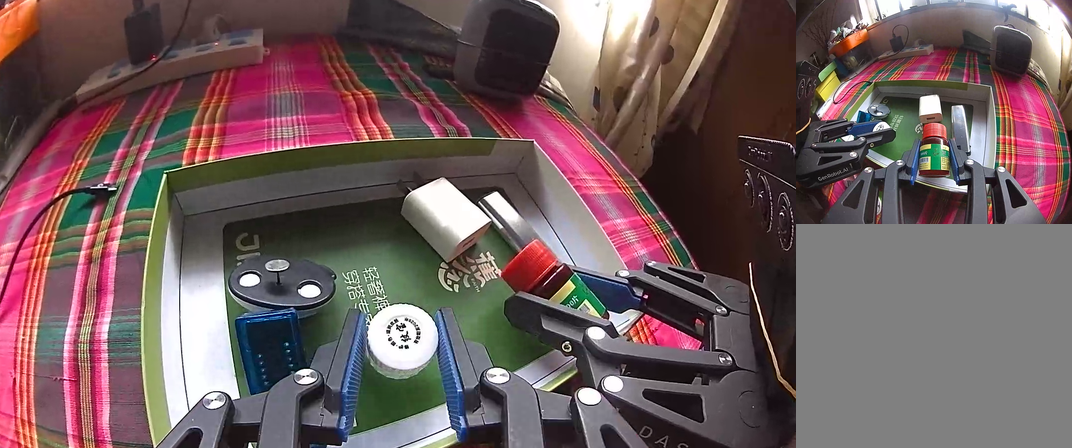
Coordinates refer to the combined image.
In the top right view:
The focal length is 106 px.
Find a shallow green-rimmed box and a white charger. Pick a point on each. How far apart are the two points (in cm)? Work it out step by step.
Shallow green-rimmed box: pixel (990, 110), depth ≈ 13.4 cm
White charger: pixel (930, 107), depth ≈ 15.1 cm
Gap across the image ≈ 8.4 cm
Depth gap = 15.1 − 13.4 = 1.7 cm
Straight-line distance = √(gap across the image² + depth gap²) = √(8.4² + 1.7²) = 8.6 cm
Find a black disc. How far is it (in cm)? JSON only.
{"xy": [879, 110], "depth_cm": 17.1}
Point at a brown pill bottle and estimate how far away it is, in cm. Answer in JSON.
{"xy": [935, 155], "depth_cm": 9.2}
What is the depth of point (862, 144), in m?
0.088
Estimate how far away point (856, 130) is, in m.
0.120
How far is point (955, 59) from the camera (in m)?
0.300
